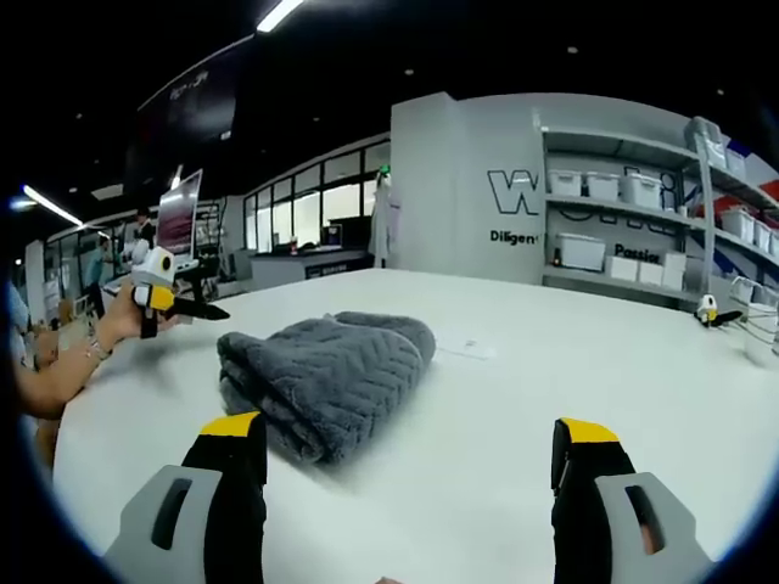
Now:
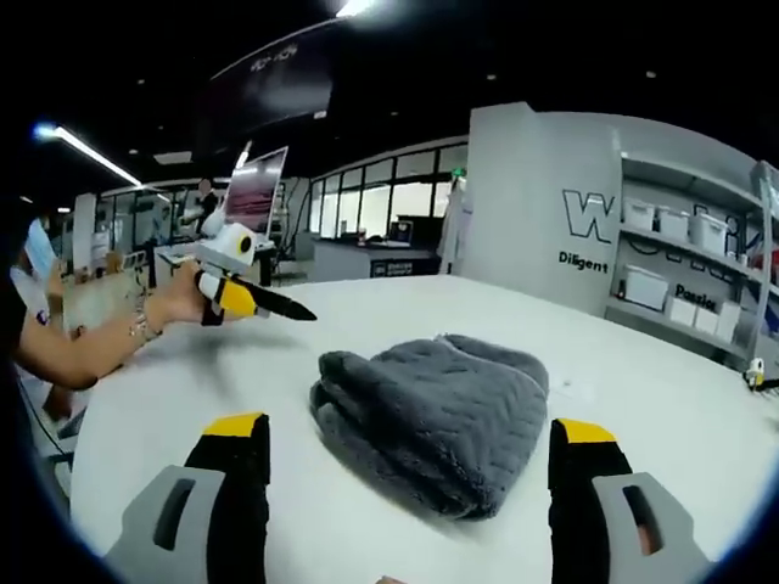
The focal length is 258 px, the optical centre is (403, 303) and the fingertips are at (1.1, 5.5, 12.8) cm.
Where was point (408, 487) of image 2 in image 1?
[275, 433]
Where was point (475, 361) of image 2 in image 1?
[350, 328]
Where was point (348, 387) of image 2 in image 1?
[235, 359]
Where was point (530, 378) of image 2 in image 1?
[398, 336]
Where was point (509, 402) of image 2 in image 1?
[365, 354]
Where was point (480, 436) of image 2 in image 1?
[325, 380]
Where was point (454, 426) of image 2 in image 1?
[298, 373]
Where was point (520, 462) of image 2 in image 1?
[378, 408]
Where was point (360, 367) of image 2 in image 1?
[238, 340]
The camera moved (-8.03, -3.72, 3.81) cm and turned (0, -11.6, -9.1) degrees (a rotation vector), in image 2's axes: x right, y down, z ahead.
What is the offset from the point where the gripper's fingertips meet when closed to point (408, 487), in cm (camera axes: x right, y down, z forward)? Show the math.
Match in image 1: (275, 433)
Lens distortion: too large to triangulate
Estimated depth ≈ 14.4 cm
Right of the camera ≈ 0.3 cm
Down from the camera ≈ 12.6 cm
From the fingertips = (right, down, depth) - fingertips = (0.3, 12.6, 14.4) - (1.1, 5.5, 12.8) = (-0.8, 7.1, 1.6) cm
Would the fingertips close on that exact spot? no
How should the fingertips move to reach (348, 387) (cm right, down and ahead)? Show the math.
Match in image 1: (235, 359)
Lens distortion: large, but it mostly cancels out here
Without the rotation = (235, 359) rotated by (0, 11.6, 9.1) degrees = (296, 333)
Shift in y = 333 - 387 = -54 px
Pixels from centre = 333 - 303 = 30 px
Depth = (focal length · move down - pixels from centre · move ahead) / shift = (258 · (-3.72) - 30 · 3.81) / (-54) = (-959.76 - 114.3) / (-54) = -1074.06 / (-54) = 19.9 cm
Right of the camera ≈ -4.5 cm
Down from the camera ≈ 6.8 cm
From the fingertips = (right, down, depth) - fingertips = (-4.5, 6.8, 19.9) - (1.1, 5.5, 12.8) = (-5.6, 1.3, 7.1) cm
Would the fingertips close on that exact spot? no
